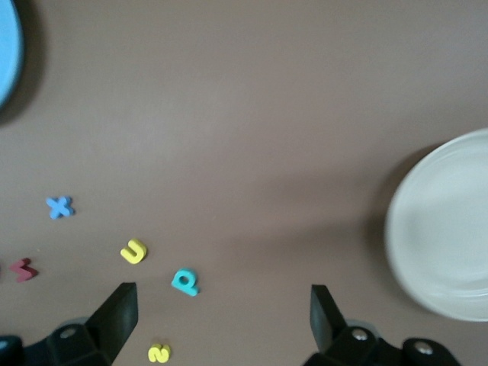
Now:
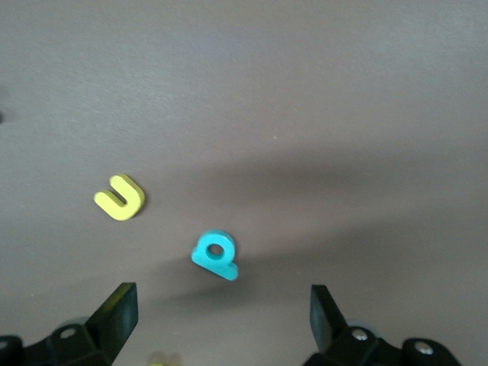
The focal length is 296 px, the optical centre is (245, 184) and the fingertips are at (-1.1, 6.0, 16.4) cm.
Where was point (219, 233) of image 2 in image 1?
[186, 270]
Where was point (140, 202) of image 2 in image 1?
[144, 254]
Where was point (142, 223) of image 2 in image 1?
[144, 265]
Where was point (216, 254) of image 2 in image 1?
[184, 282]
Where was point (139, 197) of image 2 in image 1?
[143, 251]
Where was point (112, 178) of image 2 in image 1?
[129, 241]
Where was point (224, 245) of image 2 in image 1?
[189, 276]
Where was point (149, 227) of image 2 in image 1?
[148, 267]
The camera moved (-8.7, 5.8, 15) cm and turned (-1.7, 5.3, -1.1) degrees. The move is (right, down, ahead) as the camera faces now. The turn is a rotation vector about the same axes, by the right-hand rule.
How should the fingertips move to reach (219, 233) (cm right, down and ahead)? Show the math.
Match in image 1: (186, 270)
Lens distortion: small
With the camera's turn undone = (186, 270) rotated by (1.7, -5.3, 1.1) degrees = (156, 261)
Parallax in x = 156 - 219 = -63 px
Pixels from centre = 156 - 245 = -89 px
Depth = (focal length × move right - pixels from centre × move ahead) / parallax = (296 × (-8.7) - (-89) × 15) / (-63) = (-2575.2 - (-1335)) / (-63) = -1240.2 / (-63) = 19.7 cm
Right of the camera = (x - centre x) × depth / focal length = (219 - 245) × 19.7 / 296 = -1.7 cm
Down from the camera = (y - centre y) × depth / focal length = (233 - 184) × 19.7 / 296 = 3.3 cm
From the fingertips = (right, down, depth) - fingertips = (-1.7, 3.3, 19.7) - (-1.1, 6.0, 16.4) = (-0.6, -2.7, 3.3) cm
Would closing now pinch that exact spot? no
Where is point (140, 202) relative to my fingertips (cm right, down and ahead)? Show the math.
Match in image 1: (144, 254)
Lens distortion: small
With the camera's turn undone = (144, 254) rotated by (1.7, -5.3, 1.1) degrees = (112, 245)
Parallax in y = 245 - 202 = 43 px
Pixels from centre = 245 - 184 = 61 px
Depth = (focal length × move down - pixels from centre × move ahead) / parallax = (296 × 5.8 - 61 × 15) / 43 = (1716.8 - 915) / 43 = 801.8 / 43 = 18.6 cm
Right of the camera = (x - centre x) × depth / focal length = (140 - 245) × 18.6 / 296 = -6.6 cm
Down from the camera = (y - centre y) × depth / focal length = (202 - 184) × 18.6 / 296 = 1.1 cm
From the fingertips = (right, down, depth) - fingertips = (-6.6, 1.1, 18.6) - (-1.1, 6.0, 16.4) = (-5.5, -4.9, 2.2) cm
Would closing now pinch that exact spot? no
